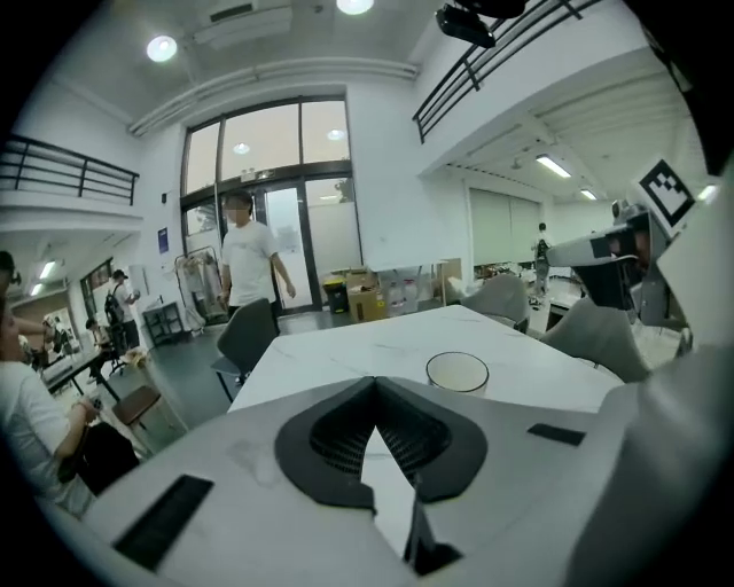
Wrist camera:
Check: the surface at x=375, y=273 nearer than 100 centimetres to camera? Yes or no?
No

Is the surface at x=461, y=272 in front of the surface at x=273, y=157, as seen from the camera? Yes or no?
No

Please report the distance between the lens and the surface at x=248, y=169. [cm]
229

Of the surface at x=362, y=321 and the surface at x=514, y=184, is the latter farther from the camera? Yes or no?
Yes

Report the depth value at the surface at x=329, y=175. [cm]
270

